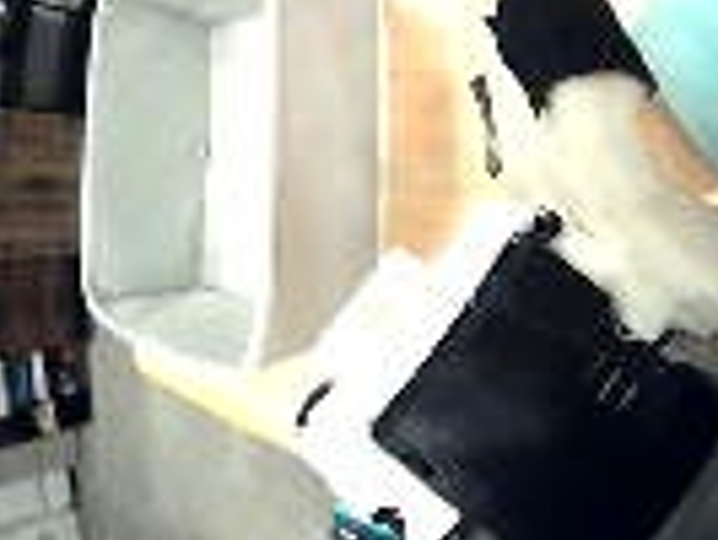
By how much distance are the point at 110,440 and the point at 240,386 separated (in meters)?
2.45

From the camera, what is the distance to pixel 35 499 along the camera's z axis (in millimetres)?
2335

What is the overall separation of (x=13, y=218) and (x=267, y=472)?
5.885 feet

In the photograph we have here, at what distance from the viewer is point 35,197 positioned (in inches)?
67.57

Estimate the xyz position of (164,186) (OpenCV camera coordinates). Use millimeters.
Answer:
(-208, -91, 405)

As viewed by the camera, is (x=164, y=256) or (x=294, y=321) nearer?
(x=294, y=321)

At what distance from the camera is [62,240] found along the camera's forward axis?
1.90 m

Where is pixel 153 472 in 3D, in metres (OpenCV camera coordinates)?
(-1.074, 1.170, 1.980)

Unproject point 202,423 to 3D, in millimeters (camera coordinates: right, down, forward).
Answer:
(-672, 713, 1713)

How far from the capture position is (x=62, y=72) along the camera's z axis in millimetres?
2023

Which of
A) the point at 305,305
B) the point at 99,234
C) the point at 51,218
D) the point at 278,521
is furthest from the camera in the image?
the point at 51,218

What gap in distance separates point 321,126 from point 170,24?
275mm

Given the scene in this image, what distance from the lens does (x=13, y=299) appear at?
175.5cm

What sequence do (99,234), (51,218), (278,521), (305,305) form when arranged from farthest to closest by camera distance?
(51,218) > (278,521) > (99,234) > (305,305)

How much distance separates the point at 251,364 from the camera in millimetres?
239

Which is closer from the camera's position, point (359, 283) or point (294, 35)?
point (294, 35)

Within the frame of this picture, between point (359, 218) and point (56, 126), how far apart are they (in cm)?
228.7

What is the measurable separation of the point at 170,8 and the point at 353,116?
26.2 centimetres

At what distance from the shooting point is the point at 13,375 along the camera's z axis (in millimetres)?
1840

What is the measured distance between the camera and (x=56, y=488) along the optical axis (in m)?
2.50

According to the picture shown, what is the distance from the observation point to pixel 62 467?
2.37m

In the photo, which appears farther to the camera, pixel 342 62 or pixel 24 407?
pixel 24 407

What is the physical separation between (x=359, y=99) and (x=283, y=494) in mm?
1603
